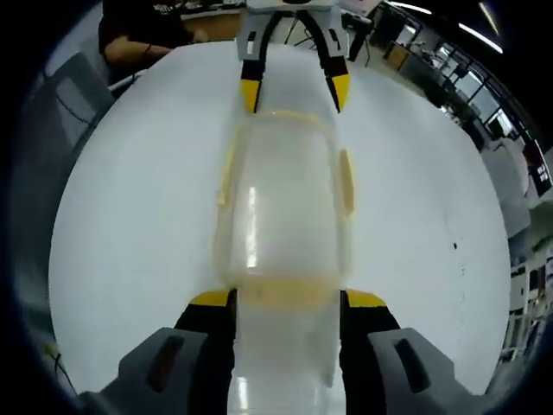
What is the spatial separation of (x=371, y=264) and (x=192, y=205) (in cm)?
16.9

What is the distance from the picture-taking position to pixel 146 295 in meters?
0.107

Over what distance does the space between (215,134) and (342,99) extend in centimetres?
14.5

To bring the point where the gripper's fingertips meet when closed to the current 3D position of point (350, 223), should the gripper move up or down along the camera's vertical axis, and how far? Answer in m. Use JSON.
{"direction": "up", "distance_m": 0.043}

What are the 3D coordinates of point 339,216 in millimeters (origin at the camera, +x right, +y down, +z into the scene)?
(51, 6, 162)

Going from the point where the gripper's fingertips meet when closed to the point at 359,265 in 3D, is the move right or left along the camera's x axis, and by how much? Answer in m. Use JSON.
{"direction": "right", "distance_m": 0.056}

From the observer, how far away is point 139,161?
5.86 inches

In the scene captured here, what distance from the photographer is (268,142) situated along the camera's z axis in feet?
0.597

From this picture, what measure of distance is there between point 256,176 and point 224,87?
0.168m

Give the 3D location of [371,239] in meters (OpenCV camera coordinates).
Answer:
(0.085, 0.028, 0.160)

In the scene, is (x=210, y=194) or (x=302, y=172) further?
(x=302, y=172)

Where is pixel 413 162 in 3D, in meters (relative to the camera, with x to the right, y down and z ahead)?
(0.199, -0.074, 0.223)

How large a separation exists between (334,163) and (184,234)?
161mm

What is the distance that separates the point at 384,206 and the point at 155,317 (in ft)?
0.802

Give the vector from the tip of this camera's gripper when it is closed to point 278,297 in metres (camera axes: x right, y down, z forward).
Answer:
(-0.015, 0.011, 0.000)

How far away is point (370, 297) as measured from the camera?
86 mm

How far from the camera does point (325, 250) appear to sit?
0.487ft

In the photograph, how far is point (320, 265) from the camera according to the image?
0.143 m

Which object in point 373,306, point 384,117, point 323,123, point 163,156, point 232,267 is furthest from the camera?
point 384,117

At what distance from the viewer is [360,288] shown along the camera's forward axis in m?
0.140

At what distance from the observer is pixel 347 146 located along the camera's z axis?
0.201m

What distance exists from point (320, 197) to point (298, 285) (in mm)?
81

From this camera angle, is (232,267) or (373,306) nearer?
(373,306)

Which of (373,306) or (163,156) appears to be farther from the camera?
(163,156)

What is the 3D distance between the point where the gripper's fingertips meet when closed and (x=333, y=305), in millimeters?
37

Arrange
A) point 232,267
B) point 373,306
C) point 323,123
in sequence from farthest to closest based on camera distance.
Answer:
point 323,123 > point 232,267 > point 373,306

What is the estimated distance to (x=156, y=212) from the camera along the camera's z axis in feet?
0.443
